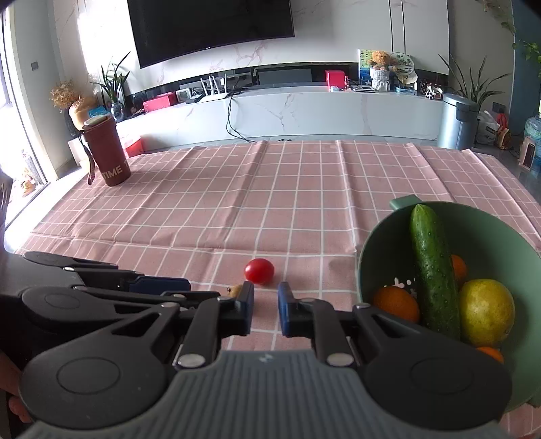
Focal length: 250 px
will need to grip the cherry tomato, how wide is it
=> 31 mm
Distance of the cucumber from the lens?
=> 163 mm
